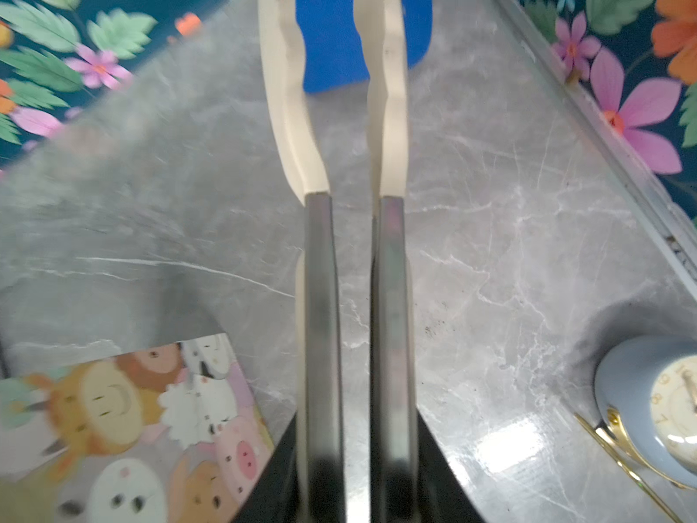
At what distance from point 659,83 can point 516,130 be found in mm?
113

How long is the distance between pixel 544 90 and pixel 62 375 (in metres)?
0.420

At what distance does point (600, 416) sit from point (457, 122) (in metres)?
0.266

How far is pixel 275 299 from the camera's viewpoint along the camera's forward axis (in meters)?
0.309

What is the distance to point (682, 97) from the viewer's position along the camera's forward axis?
227 mm

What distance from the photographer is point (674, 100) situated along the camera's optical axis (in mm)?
233

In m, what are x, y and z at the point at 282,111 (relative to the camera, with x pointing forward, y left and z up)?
(0.084, 0.019, 0.041)

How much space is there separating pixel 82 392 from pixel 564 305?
348 mm

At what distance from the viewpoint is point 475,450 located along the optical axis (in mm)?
251

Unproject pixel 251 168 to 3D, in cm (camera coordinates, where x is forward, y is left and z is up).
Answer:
(33.3, 10.9, 10.0)

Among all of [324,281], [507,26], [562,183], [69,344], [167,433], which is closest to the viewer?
[324,281]

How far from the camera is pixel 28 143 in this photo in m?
0.441

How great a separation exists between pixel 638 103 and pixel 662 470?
283mm

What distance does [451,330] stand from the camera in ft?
0.869

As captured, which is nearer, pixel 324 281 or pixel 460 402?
pixel 324 281

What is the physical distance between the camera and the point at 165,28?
0.390 meters

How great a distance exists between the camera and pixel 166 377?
0.758 feet

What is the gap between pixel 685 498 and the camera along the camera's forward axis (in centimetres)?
21.5

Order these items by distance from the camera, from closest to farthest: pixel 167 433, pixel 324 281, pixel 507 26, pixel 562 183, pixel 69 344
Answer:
pixel 324 281
pixel 167 433
pixel 562 183
pixel 507 26
pixel 69 344

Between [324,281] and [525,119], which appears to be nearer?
[324,281]

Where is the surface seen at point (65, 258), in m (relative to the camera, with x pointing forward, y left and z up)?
(0.383, 0.360, 0.005)

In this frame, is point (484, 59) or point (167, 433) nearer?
point (167, 433)

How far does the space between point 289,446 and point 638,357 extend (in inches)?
9.89
